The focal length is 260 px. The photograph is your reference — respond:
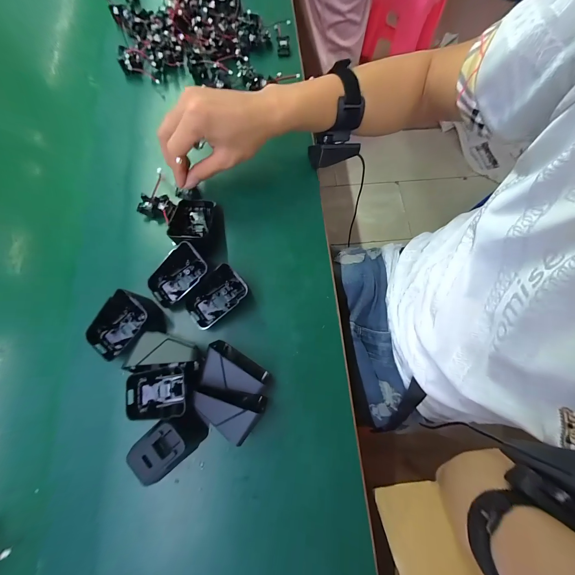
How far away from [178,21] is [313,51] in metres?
0.64

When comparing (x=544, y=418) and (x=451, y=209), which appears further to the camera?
(x=451, y=209)

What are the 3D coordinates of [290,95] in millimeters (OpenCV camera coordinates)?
(4, -206, 274)

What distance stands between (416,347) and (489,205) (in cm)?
18.7

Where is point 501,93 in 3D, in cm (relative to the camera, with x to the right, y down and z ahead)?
(19.3, -17.4, 23.1)

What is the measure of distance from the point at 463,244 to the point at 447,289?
5.4cm

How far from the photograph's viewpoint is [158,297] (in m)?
0.28

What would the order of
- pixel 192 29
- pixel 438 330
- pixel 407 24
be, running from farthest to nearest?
pixel 407 24, pixel 192 29, pixel 438 330

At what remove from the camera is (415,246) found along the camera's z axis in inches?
16.38

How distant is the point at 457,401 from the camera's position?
0.33 metres

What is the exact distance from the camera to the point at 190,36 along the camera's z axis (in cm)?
38.5

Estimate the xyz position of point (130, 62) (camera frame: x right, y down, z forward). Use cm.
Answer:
(-22.4, -32.2, 36.7)

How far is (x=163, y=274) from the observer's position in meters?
0.28

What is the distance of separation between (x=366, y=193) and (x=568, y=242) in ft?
3.55

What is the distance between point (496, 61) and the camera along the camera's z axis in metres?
0.22

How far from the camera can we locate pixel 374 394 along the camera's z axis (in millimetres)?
390

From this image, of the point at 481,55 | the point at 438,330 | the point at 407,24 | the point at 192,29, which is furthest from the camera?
the point at 407,24

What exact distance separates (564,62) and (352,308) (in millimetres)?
299

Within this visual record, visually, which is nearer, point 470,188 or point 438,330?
point 438,330

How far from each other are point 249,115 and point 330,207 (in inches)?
35.91

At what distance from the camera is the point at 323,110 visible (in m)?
0.29

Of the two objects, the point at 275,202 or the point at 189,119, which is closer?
the point at 189,119

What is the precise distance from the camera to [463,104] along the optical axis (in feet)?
0.86
